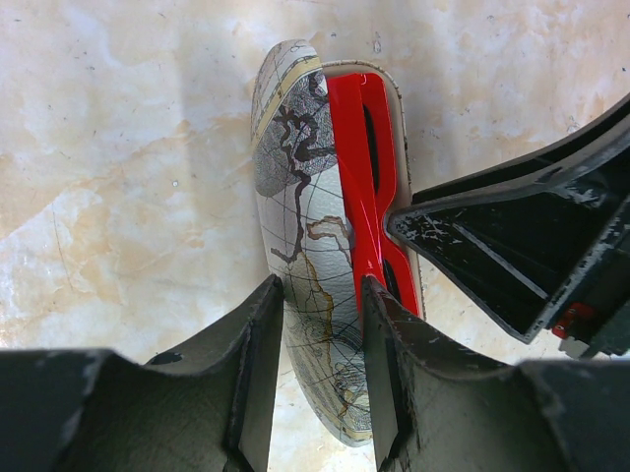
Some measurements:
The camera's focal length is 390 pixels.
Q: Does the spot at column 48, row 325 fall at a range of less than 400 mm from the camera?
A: yes
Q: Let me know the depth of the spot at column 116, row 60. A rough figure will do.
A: 162 mm
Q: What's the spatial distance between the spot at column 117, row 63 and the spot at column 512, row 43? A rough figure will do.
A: 220 mm
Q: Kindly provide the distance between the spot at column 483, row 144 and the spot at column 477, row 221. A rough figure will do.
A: 100 mm
